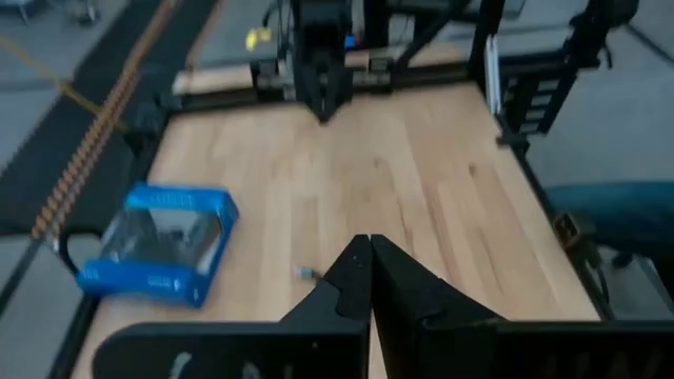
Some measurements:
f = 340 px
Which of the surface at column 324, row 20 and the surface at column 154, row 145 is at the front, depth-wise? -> In the comparison between the surface at column 324, row 20 and the surface at column 154, row 145, the closer to the camera is the surface at column 324, row 20.
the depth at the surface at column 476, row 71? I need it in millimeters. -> Looking through the camera, the surface at column 476, row 71 is about 772 mm away.
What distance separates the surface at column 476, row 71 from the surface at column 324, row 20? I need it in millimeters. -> The straight-line distance between the surface at column 476, row 71 and the surface at column 324, row 20 is 475 mm.
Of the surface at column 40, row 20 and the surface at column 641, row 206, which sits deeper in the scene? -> As for the surface at column 40, row 20 and the surface at column 641, row 206, the farther away is the surface at column 40, row 20.
